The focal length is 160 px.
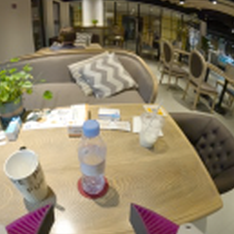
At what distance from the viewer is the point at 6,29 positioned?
5.778 ft

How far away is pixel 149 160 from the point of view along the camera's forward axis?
525mm

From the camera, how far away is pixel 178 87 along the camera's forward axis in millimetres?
3285

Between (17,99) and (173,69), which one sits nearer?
(17,99)

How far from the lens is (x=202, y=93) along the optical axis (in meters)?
3.111

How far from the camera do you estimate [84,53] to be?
4.952 feet

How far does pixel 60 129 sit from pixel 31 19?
3574 mm

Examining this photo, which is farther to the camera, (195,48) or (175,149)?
(195,48)

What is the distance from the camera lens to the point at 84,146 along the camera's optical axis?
0.979ft

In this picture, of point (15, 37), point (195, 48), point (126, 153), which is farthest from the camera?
point (195, 48)

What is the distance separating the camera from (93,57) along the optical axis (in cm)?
152.3

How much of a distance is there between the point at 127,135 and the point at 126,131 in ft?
0.073

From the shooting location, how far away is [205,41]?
5.166m

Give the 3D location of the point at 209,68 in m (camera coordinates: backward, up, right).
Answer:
(-2.707, 1.087, 1.916)

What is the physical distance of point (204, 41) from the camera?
5.226 meters

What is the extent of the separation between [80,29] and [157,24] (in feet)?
10.827

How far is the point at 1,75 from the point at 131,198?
0.741 meters

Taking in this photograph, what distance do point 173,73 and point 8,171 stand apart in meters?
3.066

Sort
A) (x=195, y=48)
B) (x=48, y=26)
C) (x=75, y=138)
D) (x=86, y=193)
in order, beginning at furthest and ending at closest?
(x=195, y=48), (x=48, y=26), (x=75, y=138), (x=86, y=193)

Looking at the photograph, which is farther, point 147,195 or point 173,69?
point 173,69

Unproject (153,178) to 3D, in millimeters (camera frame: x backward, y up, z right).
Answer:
(-461, -187, 118)

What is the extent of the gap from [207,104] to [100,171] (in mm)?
3168

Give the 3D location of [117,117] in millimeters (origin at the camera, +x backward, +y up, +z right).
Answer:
(-697, 1, 0)
